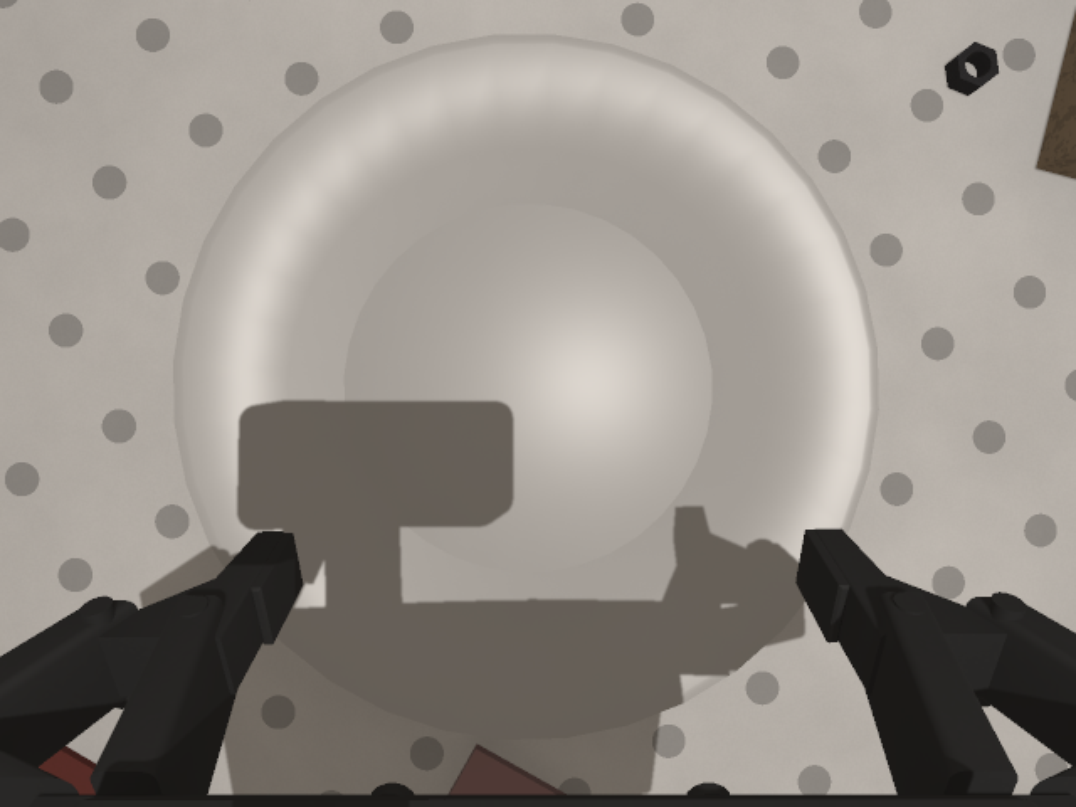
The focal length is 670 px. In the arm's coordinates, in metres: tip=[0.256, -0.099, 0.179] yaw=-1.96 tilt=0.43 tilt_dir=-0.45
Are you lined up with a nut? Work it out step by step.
Nut: at (981, 64)
Spot straight below the gripper: (539, 497)
Offset right in the image ≈ 0.147 m
Offset up in the image ≈ 0.140 m
Image right, in the arm's axes = (cos(yaw), sin(yaw)) = (cos(-1.96), sin(-1.96)) = (-0.379, -0.925)
Image up, in the arm's axes = (-sin(yaw), cos(yaw)) = (0.925, -0.379)
Move = offset right × image right + offset up × image up = 0.147 × (-0.379, -0.925) + 0.140 × (0.925, -0.379) = (0.074, -0.189) m
New position = tip + move = (0.256, -0.099) + (0.074, -0.189) = (0.330, -0.288) m
Distance to move = √(0.074² + (-0.189)²) = 0.203 m
Lined up (within 0.02 m)? 0.203 ≥ 0.02, so no
